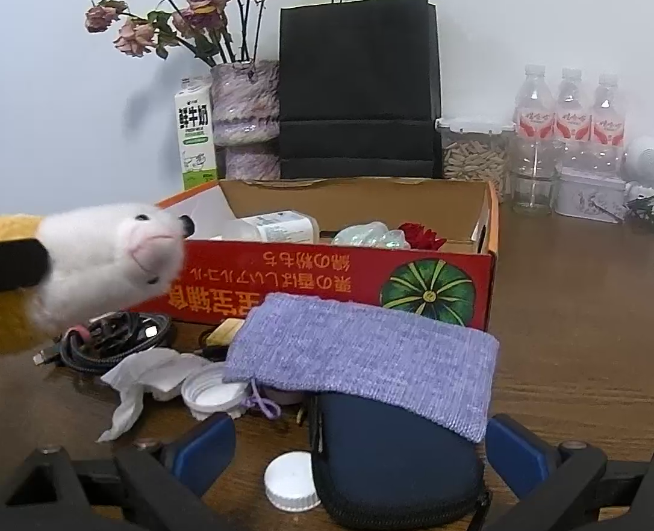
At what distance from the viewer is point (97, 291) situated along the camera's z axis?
168 millimetres

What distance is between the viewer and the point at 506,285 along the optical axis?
376 millimetres

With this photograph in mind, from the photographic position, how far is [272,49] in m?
0.785

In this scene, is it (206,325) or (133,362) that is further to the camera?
(206,325)

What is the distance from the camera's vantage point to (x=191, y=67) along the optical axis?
0.860 metres

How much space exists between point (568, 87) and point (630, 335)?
506 millimetres

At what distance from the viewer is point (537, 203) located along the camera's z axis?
0.593m

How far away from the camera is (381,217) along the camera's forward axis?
49.6cm

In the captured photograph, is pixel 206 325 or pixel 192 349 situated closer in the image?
pixel 192 349

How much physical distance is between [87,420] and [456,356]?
0.226m

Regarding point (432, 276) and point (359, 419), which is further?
point (432, 276)

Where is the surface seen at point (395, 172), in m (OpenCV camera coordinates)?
(0.104, -0.144, 0.676)

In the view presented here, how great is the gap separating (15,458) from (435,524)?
0.795 feet

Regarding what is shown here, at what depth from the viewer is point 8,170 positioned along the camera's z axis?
120.7cm

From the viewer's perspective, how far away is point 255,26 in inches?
28.48

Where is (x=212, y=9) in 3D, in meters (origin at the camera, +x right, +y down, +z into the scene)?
(-0.182, -0.398, 0.597)

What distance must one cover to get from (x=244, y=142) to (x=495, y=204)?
1.658ft

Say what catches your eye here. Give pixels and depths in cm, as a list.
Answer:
- dark blue case (398,475): 15.6 cm
- red box (338,279): 28.4 cm
- black bag (359,86): 65.6 cm
- tabletop (633,360): 25.1 cm
- purple pouch (368,354): 21.5 cm
